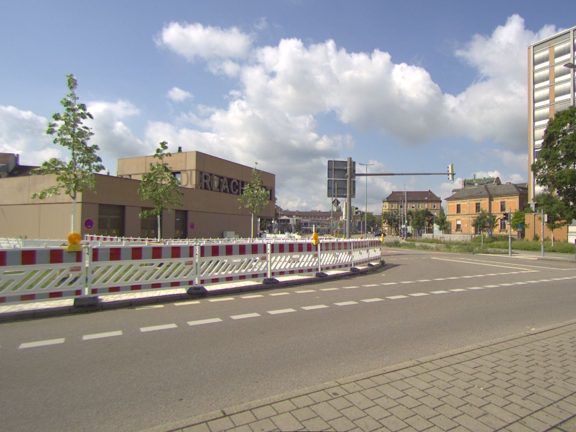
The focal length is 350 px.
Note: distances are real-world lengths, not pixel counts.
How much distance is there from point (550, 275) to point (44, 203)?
25770 millimetres

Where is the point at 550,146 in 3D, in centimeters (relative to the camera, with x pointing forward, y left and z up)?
(4071, -3145, 801)

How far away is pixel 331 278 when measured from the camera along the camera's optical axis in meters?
11.0

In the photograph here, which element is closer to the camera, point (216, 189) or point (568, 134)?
point (216, 189)

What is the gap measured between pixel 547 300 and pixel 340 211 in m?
16.5

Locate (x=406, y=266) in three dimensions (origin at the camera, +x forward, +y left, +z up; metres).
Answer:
(14.19, -4.86, -1.98)

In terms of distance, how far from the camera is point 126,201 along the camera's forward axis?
23548mm

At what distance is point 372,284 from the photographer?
9.35m

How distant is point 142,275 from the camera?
12.0 metres

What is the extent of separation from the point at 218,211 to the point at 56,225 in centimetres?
1254

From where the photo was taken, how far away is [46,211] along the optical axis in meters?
22.0

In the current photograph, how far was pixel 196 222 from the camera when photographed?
29.1m

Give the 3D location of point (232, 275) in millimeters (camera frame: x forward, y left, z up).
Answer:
(9009, 1396, -1450)

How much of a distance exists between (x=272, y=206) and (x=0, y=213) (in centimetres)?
2325

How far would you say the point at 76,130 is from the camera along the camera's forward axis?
35.8 ft

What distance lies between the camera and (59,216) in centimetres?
2155

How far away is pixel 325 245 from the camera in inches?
464

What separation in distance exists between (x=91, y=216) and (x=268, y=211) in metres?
20.1

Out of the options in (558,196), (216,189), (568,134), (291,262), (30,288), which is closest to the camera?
(30,288)

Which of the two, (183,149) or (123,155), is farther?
(123,155)

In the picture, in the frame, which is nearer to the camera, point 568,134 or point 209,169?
point 209,169

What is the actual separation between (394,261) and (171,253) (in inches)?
458

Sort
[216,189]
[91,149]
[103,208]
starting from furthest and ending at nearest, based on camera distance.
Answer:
[216,189] > [103,208] > [91,149]
